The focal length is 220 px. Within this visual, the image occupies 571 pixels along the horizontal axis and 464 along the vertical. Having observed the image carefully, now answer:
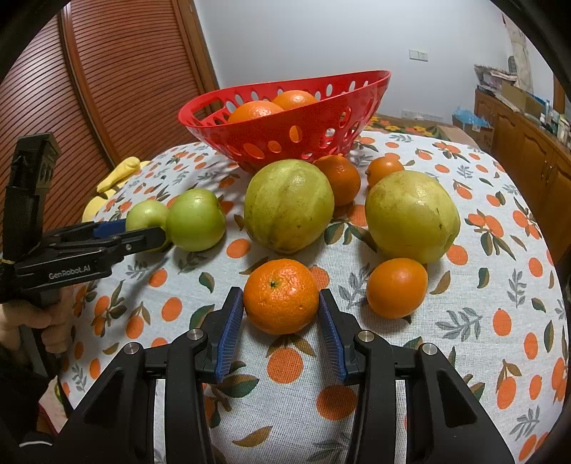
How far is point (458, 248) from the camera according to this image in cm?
13.0

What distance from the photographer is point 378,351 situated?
66 mm

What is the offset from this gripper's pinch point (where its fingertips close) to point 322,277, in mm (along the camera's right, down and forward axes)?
(28, -9, 15)

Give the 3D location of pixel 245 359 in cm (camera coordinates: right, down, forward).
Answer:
(-2.0, 7.3, 11.5)

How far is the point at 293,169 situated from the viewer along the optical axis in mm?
133

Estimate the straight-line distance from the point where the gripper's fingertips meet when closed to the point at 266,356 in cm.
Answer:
3.7

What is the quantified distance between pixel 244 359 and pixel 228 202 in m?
0.16

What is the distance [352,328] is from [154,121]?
1.13 meters

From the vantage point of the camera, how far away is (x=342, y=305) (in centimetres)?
12.7

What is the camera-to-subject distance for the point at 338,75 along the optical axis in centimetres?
25.1

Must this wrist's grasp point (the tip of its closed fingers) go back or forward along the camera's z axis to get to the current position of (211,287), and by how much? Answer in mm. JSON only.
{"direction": "forward", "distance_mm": 28}

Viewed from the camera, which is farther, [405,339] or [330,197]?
[330,197]

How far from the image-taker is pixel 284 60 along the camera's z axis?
1546 mm

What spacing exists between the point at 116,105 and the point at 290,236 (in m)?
0.99

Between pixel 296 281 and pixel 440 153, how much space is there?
0.904 feet

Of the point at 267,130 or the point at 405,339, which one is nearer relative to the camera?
the point at 405,339

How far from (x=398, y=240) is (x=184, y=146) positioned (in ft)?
1.54

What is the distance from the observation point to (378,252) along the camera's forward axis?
0.15m

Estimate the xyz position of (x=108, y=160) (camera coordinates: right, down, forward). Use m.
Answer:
(-0.706, -0.314, 0.663)

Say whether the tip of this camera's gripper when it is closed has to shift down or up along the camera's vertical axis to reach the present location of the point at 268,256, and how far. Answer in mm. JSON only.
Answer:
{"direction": "up", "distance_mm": 22}

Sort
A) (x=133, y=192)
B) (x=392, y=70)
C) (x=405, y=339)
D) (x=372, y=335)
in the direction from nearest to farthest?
(x=372, y=335) < (x=405, y=339) < (x=133, y=192) < (x=392, y=70)

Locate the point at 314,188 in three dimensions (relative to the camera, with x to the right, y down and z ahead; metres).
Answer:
(0.022, -0.029, 0.131)

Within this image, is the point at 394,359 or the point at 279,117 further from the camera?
the point at 279,117

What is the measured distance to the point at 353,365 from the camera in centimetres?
6.5

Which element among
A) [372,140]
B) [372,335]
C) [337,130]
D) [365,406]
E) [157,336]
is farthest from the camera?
[372,140]

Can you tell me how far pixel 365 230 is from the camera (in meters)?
0.17

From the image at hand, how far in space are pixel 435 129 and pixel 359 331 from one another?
51.11 inches
